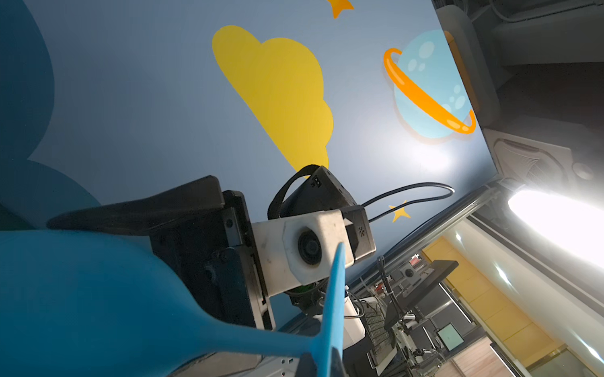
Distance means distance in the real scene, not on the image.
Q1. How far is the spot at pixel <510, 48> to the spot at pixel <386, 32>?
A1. 228.5 cm

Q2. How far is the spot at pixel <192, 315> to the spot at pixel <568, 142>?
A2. 256.1 cm

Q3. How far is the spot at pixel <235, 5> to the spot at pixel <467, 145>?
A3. 61.8 cm

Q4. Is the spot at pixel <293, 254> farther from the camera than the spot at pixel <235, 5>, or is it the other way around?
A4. the spot at pixel <235, 5>

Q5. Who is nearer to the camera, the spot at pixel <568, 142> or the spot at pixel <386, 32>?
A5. the spot at pixel <386, 32>

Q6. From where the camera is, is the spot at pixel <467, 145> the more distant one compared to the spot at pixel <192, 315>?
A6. yes

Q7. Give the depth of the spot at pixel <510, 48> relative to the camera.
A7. 214.8 cm

